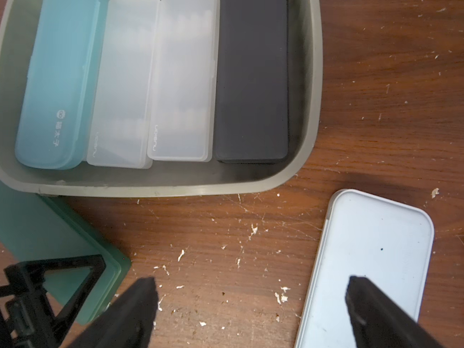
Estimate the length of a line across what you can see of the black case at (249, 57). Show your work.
Real size: about 7.0 cm
Opposite edges: (218, 57), (287, 57)
Apparent size = 287 - 218 = 69 px
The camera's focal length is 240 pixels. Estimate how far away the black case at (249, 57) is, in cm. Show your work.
Depth = focal length * real size / apparent size = 240 * 7.0 / 69 = 24.3 cm
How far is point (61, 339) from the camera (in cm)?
18.5
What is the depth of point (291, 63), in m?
0.247
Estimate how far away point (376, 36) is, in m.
0.275
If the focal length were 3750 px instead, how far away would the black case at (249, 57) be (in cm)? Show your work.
Depth = focal length * real size / apparent size = 3750 * 7.0 / 69 = 380.4 cm
